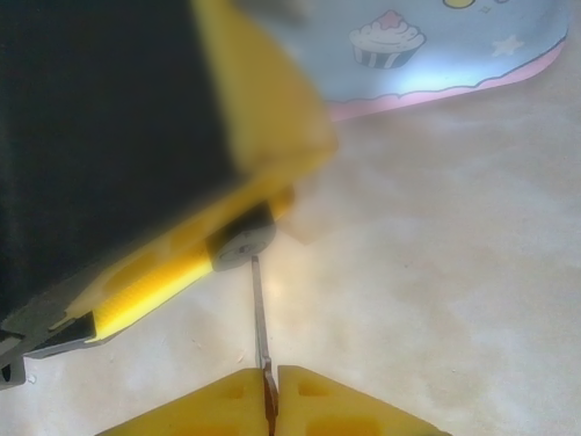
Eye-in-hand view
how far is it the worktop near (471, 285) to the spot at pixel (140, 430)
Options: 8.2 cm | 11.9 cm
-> 8.2 cm
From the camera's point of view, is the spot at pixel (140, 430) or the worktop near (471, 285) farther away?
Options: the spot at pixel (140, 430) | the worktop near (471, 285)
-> the worktop near (471, 285)
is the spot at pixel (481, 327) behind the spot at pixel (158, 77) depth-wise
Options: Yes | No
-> Yes
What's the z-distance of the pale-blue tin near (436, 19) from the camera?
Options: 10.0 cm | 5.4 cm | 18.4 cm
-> 10.0 cm
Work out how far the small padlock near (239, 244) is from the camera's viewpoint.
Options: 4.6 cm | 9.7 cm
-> 9.7 cm
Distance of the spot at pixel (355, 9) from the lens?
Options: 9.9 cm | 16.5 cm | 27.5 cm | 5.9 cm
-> 9.9 cm
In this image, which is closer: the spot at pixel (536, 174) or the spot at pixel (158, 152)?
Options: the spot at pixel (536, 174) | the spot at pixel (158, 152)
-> the spot at pixel (158, 152)
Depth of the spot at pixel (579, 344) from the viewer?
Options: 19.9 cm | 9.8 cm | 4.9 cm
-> 9.8 cm
